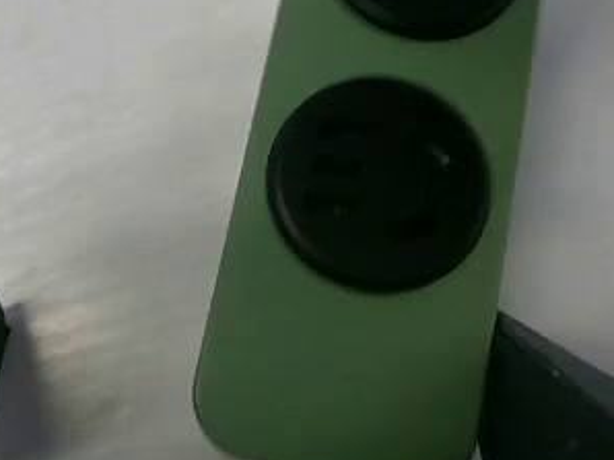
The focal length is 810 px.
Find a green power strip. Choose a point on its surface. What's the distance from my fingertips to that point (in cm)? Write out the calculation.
Where the fingertips would meet: at (232, 322), depth ≈ 14.9 cm
Green power strip: at (330, 376), depth ≈ 12.6 cm
Ahead = object depth - fingertip depth = 12.6 - 14.9 = -2.3 cm
Right of the fingertips ≈ 1.6 cm
Down from the fingertips ≈ 0.6 cm
Straight-line distance = √(ahead² + right² + down²) = √((-2.3)² + 1.6² + 0.6²) = 2.9 cm
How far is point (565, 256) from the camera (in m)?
0.16
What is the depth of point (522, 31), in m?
0.14
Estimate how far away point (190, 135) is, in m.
0.16
